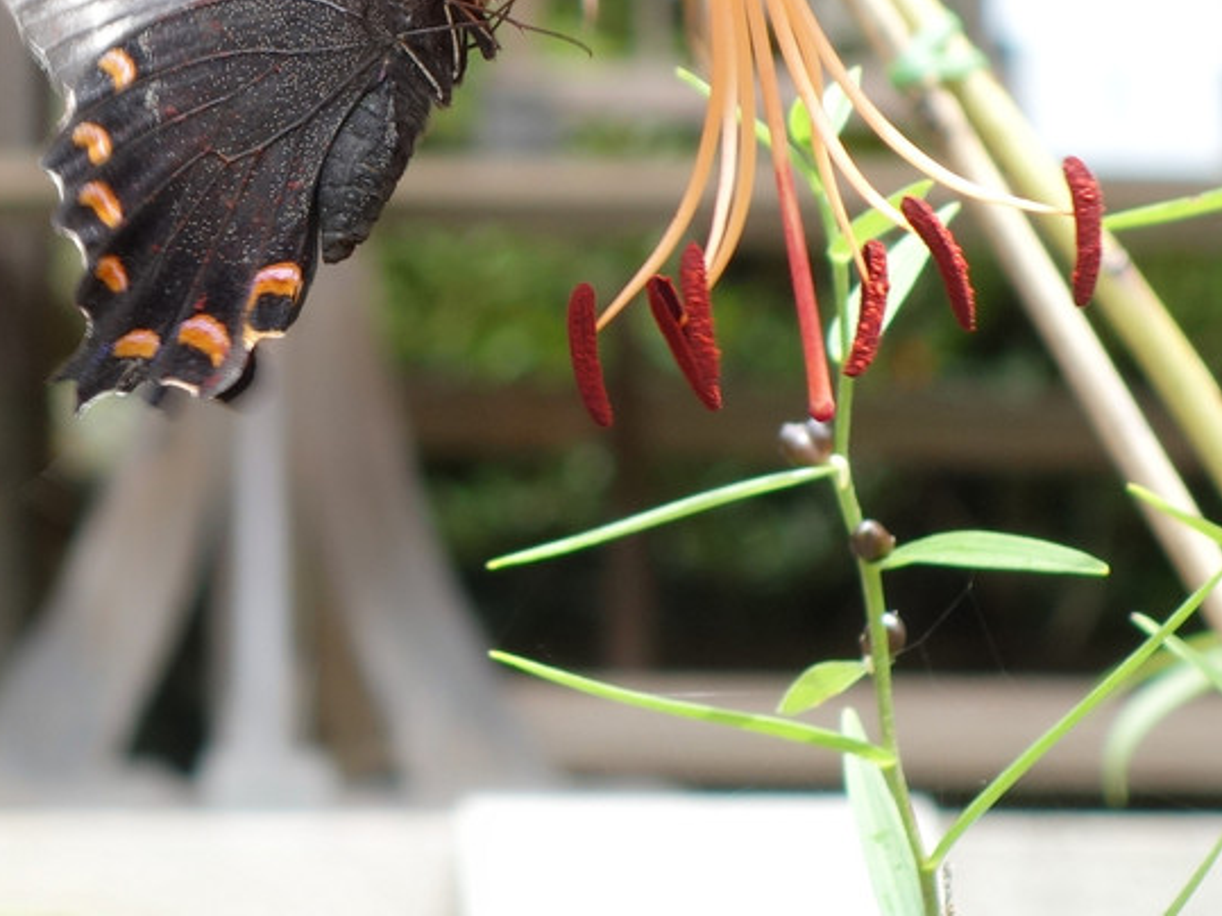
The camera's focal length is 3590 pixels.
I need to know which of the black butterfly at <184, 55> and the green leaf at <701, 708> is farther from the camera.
the black butterfly
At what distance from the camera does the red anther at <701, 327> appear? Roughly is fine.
38 cm
